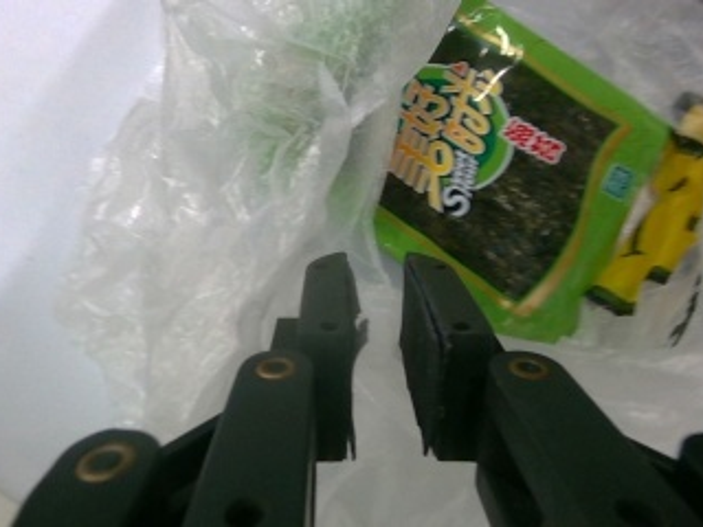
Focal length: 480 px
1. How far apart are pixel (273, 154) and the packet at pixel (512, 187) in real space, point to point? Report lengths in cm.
8.0 cm
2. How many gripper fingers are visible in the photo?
There are two gripper fingers visible.
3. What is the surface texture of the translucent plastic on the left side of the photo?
Crinkled and wrinkled
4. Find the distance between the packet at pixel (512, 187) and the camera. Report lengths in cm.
15.9 cm
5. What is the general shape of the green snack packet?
Roughly rectangular
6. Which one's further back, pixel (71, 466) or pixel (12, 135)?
pixel (12, 135)
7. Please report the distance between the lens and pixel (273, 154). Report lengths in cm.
12.9 cm
